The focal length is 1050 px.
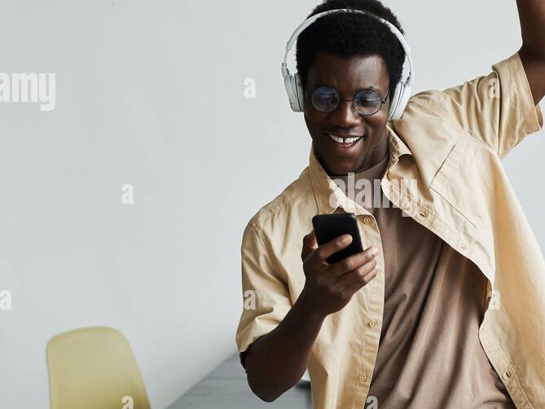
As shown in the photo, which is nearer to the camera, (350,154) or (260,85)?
(350,154)

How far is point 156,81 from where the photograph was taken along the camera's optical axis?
11.7 feet

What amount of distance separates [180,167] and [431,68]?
90 cm

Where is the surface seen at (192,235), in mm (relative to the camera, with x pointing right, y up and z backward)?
(-267, -103, -3585)

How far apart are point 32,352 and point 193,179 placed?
844mm

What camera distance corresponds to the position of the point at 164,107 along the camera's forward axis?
3572 millimetres

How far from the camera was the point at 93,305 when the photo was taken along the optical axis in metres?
3.68

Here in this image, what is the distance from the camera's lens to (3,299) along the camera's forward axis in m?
3.75

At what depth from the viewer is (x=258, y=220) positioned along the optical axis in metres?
1.39

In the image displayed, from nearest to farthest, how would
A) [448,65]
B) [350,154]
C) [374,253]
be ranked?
[374,253], [350,154], [448,65]

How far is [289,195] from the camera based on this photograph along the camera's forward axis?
1.40 m

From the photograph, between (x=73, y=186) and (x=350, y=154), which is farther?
(x=73, y=186)

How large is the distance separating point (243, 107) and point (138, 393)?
3.23 ft

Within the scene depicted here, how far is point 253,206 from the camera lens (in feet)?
11.6

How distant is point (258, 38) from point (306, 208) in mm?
2161

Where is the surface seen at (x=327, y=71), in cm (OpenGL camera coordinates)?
(7, 16, -127)

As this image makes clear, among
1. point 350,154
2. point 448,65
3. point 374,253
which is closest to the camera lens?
point 374,253

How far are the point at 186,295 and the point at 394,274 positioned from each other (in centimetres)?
228

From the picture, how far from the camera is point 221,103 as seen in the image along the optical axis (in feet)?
11.6

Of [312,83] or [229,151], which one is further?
[229,151]

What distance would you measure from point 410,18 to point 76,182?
4.11 feet

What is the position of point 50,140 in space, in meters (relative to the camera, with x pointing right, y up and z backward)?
(-0.75, 0.22, -3.67)

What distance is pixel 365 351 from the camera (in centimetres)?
135
